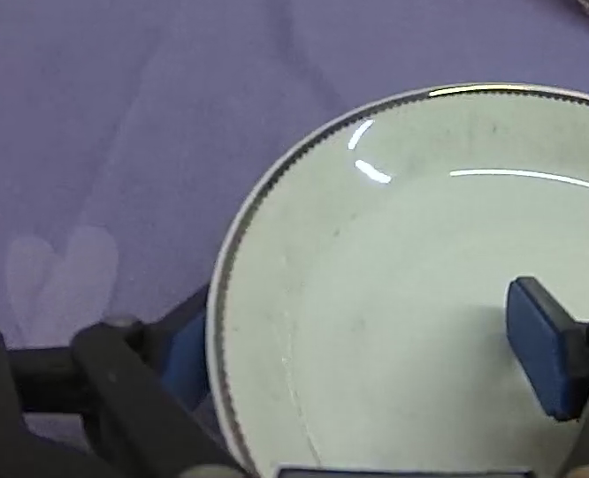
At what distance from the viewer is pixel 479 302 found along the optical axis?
0.169 m

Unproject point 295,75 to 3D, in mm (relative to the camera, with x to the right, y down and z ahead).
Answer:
(0, -68, 269)

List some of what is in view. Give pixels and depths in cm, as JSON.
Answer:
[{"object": "plate", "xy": [566, 251], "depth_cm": 18.0}]

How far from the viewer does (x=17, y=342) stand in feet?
0.564

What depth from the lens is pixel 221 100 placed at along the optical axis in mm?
253

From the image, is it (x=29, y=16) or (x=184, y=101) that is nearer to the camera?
(x=184, y=101)

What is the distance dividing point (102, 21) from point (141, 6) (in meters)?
0.023

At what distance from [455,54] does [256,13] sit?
98mm

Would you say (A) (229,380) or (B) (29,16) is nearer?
(A) (229,380)

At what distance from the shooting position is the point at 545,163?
7.62 inches

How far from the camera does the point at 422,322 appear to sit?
0.163 metres

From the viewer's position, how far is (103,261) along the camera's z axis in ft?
0.639

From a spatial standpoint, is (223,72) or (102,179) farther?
(223,72)

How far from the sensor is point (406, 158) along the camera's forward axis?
0.187 m

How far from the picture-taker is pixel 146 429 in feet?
0.250

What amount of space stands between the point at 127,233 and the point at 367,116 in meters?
0.083

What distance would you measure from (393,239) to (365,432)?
57mm

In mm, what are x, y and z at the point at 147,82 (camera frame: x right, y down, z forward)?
(-60, -60, 254)
